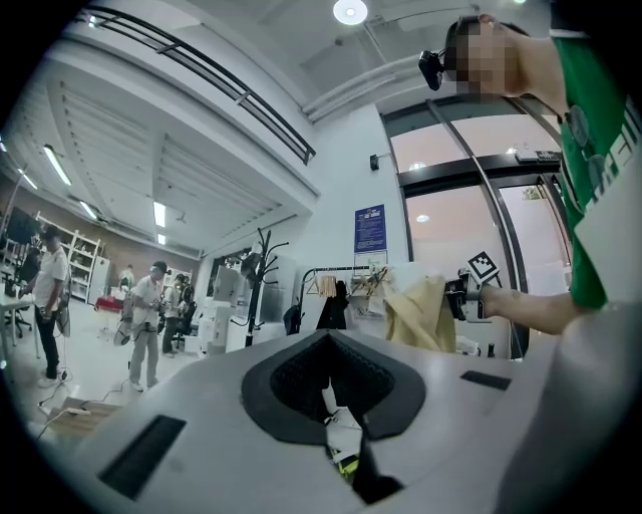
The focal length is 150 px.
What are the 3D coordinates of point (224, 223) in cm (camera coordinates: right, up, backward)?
(-215.1, 72.3, -293.5)

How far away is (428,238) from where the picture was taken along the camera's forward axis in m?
1.298

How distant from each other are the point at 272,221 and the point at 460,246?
8.102 ft

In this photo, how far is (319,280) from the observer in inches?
51.62

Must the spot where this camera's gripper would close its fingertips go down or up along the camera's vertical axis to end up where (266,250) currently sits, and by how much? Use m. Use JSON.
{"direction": "up", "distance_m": 0.098}

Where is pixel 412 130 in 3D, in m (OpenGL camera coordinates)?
(1.385, 1.946, -1.717)

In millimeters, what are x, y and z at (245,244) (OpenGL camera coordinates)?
(-1775, 274, -3247)

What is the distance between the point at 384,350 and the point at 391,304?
0.917 ft

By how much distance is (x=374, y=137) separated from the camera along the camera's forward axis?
5.496 ft

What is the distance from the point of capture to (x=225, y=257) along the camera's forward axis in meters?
4.336

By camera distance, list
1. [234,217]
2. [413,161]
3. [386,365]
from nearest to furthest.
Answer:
[386,365] < [413,161] < [234,217]

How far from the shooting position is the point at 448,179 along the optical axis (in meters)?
1.268

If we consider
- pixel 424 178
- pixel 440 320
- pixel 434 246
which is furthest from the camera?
pixel 424 178

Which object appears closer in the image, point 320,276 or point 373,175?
point 320,276

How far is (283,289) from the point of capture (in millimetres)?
1491

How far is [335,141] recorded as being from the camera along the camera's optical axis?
85.59 inches

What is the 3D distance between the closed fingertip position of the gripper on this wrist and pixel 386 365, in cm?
5.5

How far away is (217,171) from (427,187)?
8.310ft

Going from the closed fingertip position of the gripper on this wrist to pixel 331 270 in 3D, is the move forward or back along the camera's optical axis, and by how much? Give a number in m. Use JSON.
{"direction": "forward", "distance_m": 1.154}

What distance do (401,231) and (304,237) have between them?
113.4 cm

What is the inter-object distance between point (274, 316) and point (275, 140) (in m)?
1.807

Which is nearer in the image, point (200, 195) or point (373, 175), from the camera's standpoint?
point (373, 175)

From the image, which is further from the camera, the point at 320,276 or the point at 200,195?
the point at 200,195

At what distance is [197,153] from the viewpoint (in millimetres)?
1217

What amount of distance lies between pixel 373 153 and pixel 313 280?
65.66 inches

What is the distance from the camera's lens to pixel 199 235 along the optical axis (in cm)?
359.8

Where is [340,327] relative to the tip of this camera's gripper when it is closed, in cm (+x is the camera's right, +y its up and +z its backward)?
(11.0, -41.7, -82.8)
